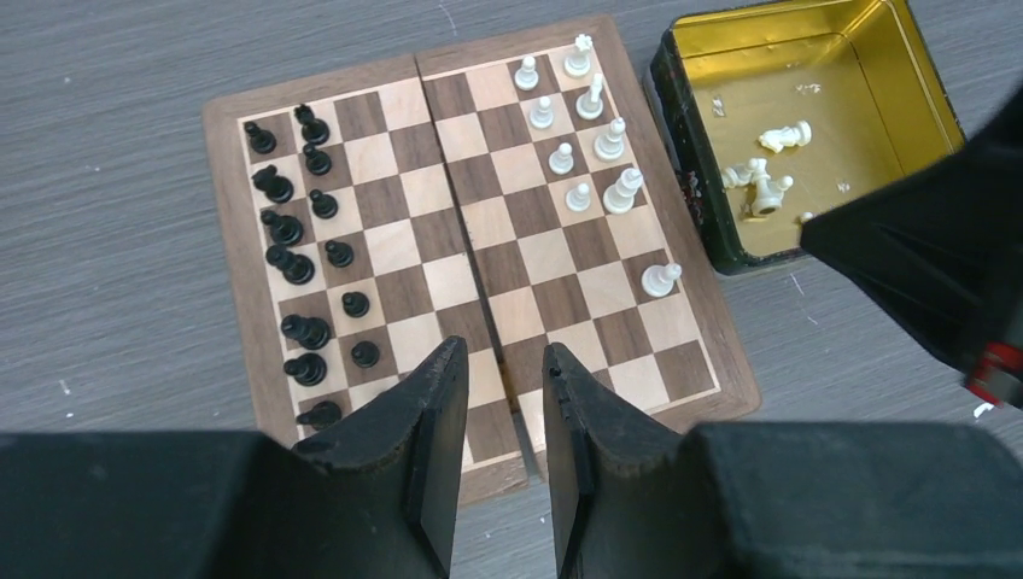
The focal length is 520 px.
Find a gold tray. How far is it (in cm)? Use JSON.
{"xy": [822, 63], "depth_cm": 39.4}
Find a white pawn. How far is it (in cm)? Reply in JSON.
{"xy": [608, 145], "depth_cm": 33.5}
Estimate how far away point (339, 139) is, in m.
0.34
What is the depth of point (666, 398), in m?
0.31
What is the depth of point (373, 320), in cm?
31.3
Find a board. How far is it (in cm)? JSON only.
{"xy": [385, 180], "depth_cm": 33.1}
